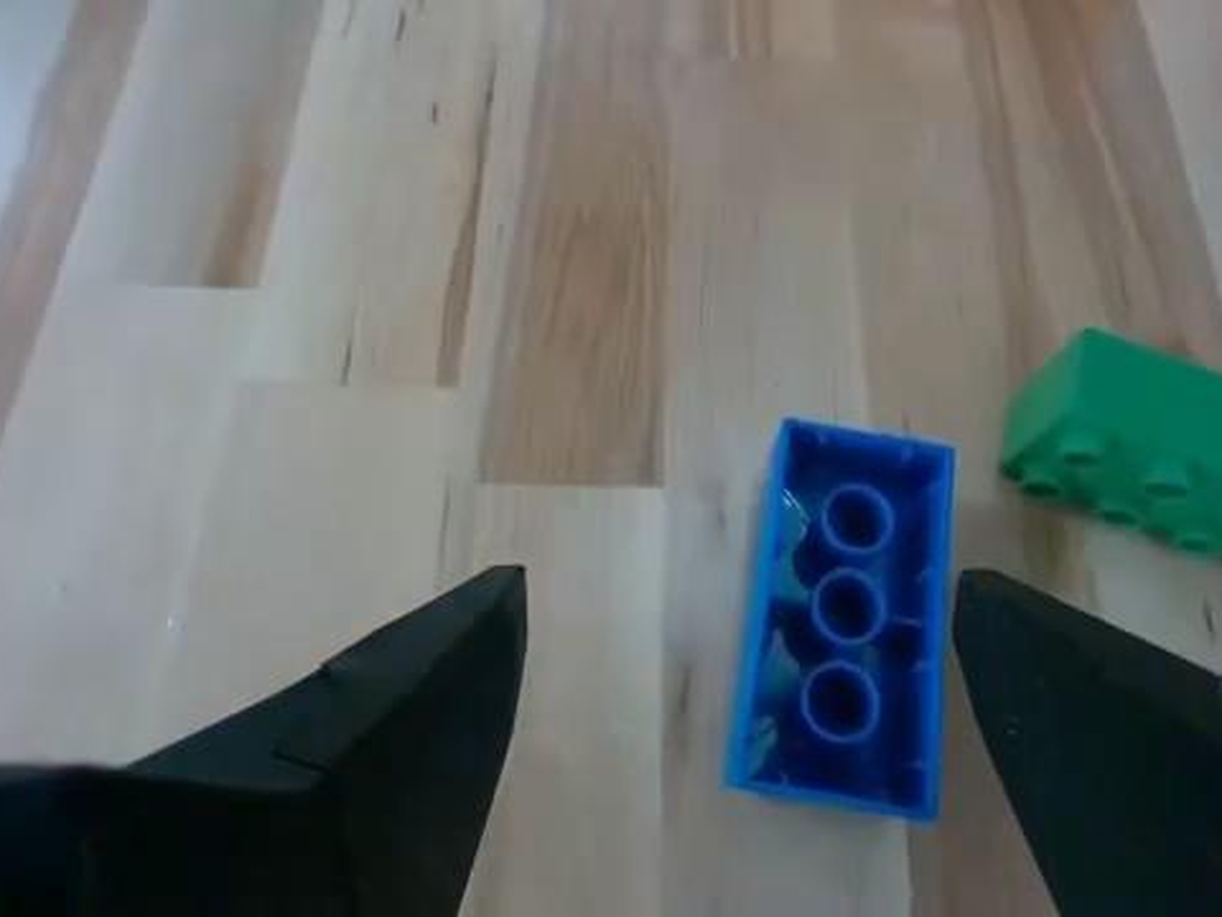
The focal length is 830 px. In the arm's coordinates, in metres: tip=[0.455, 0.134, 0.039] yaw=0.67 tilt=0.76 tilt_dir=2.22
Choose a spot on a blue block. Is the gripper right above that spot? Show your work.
Blue block: at (838, 691)
Where the gripper would land: (739, 654)
Error right in the image ≈ 0.016 m
Error up in the image ≈ -0.006 m
Image right, in the arm's axes = (cos(yaw), sin(yaw)) = (cos(0.67), sin(0.67)) = (0.784, 0.621)
Image up, in the arm's axes = (-sin(yaw), cos(yaw)) = (-0.621, 0.784)
Move = error right · image right + error up · image up = 0.016 · (0.784, 0.621) + (-0.006) · (-0.621, 0.784) = (0.016, 0.005) m
New position = tip + move = (0.455, 0.134) + (0.016, 0.005) = (0.471, 0.139) m
Length of the move = √(0.016² + 0.005²) = 0.017 m
Lined up (within 0.02 m)? 0.017 < 0.02, so yes
